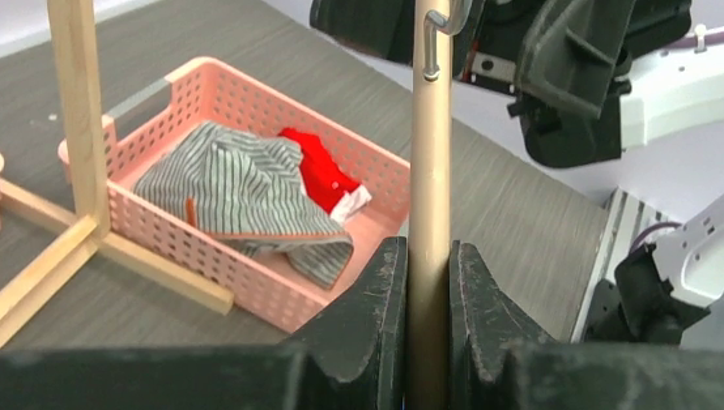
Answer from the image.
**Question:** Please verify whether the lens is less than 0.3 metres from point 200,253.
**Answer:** no

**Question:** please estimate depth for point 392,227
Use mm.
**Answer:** 654 millimetres

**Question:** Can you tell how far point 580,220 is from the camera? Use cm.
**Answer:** 76.9 centimetres

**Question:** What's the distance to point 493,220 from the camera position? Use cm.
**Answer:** 71.9 centimetres

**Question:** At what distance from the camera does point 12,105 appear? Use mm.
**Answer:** 635 millimetres

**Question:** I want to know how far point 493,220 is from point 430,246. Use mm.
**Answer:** 608 millimetres

